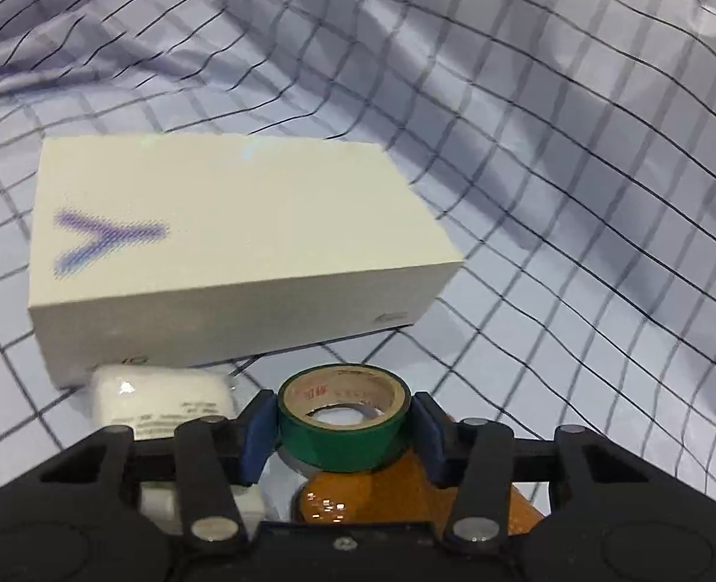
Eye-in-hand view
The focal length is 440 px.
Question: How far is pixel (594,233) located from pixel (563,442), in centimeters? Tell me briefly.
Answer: A string stretched from pixel (594,233) to pixel (563,442) would measure 26.5 centimeters.

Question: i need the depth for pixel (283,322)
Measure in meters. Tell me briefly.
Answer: In this image, the depth of pixel (283,322) is roughly 0.176 meters.

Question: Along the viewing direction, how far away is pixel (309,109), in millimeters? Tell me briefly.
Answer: From where the picture was taken, pixel (309,109) is about 349 millimeters away.

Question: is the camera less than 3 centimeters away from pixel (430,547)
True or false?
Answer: false

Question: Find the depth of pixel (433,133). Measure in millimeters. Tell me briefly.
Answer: Looking through the camera, pixel (433,133) is about 313 millimeters away.

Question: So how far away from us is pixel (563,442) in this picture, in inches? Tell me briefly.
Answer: Pixel (563,442) has a depth from the camera of 3.2 inches.

